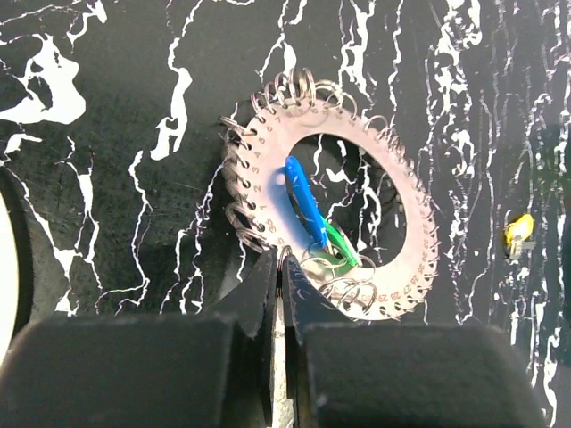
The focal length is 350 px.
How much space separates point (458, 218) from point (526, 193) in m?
0.123

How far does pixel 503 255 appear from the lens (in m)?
0.326

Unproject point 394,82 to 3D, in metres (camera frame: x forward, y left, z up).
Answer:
(0.268, -0.084, 0.104)

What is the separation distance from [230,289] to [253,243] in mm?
88

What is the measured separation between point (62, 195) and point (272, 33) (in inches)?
5.97

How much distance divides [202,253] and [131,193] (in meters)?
0.046

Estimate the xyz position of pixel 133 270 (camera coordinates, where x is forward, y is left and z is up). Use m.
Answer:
(0.165, 0.073, -0.025)

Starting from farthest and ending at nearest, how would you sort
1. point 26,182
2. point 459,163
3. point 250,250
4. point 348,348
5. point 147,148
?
point 459,163, point 250,250, point 147,148, point 26,182, point 348,348

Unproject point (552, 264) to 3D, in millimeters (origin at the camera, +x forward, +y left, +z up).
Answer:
(373, -288, -51)

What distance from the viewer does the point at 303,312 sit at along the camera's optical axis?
82 mm

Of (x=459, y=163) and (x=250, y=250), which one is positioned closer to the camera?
(x=250, y=250)

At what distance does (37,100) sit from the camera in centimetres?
15.0

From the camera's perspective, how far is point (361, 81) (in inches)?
9.84

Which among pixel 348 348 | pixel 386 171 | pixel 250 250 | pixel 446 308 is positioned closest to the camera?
pixel 348 348

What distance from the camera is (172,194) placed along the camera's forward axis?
17.6 cm

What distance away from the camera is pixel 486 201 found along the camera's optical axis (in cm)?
31.8

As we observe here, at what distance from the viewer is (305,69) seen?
0.225m

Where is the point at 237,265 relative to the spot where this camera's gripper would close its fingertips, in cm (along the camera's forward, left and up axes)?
(4.2, 2.5, -0.7)

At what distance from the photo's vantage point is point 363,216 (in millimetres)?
241

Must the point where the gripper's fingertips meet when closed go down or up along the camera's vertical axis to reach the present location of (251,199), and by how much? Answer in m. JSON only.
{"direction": "up", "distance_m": 0.028}

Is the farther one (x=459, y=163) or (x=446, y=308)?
(x=459, y=163)

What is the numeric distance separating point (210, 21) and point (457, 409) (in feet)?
0.708

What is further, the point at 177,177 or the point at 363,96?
the point at 363,96

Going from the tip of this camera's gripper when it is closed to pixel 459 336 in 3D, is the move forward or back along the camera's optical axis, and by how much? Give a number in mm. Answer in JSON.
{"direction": "back", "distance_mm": 116}

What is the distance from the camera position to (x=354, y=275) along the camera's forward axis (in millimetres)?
189

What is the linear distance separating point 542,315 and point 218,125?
375 mm

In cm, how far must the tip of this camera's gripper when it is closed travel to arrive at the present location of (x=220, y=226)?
5.4
